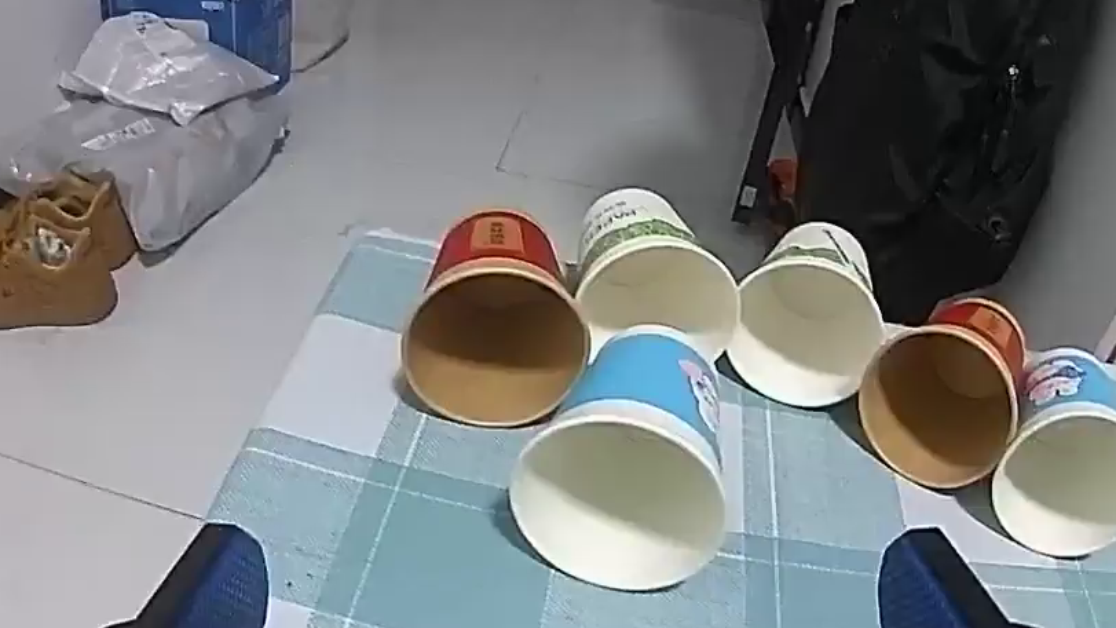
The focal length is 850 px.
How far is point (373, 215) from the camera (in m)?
1.245
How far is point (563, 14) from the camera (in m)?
2.115
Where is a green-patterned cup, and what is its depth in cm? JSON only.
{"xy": [655, 269], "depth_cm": 35.9}
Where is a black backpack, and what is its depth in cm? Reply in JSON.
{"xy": [972, 42], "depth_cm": 53.8}
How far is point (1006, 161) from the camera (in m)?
0.589
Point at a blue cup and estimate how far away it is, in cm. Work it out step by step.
Location: (624, 462)
Endpoints: (520, 458), (720, 458)
Apparent span = 720 - 520 = 200 px
Physical span ≈ 6.4 cm
Depth = focal length × physical span / apparent span = 850 × 6.4 / 200 = 27.2 cm
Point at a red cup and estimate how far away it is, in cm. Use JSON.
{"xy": [497, 320], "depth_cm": 36.9}
